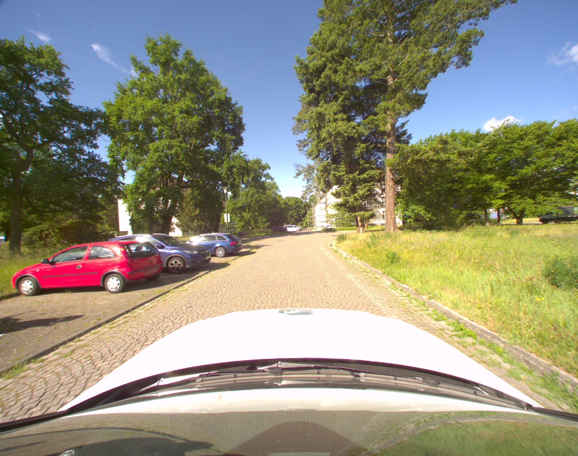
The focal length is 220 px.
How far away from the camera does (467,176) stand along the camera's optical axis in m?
25.2

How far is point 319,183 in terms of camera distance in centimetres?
2253

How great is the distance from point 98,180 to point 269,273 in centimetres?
1894

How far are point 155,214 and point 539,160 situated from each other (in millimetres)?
38403

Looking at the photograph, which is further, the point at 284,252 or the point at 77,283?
the point at 284,252

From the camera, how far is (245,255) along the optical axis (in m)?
14.2

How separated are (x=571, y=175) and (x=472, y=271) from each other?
25869 millimetres

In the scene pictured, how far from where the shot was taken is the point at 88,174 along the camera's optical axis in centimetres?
1867

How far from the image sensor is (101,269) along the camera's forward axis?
600cm

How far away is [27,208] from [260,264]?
1137 inches

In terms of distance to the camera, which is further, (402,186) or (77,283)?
(402,186)

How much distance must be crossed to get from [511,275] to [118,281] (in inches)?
386

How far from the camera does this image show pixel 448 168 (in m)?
17.3

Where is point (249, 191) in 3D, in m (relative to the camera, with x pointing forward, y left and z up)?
(61.66, 12.29, 10.00)

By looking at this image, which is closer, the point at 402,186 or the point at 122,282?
the point at 122,282

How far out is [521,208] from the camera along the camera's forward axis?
21.6m

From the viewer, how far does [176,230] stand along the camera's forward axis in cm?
5616

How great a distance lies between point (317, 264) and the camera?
8.62 m

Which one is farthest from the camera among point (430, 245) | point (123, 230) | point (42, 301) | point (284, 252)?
point (123, 230)

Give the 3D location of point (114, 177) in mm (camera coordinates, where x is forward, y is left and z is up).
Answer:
(19204, 15814, 4313)

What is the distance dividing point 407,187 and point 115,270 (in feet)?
69.2

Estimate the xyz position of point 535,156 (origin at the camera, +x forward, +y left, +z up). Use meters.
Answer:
(20.23, -22.64, 6.51)

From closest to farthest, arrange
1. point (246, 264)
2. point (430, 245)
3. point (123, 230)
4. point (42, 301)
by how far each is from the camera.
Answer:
point (42, 301)
point (430, 245)
point (246, 264)
point (123, 230)
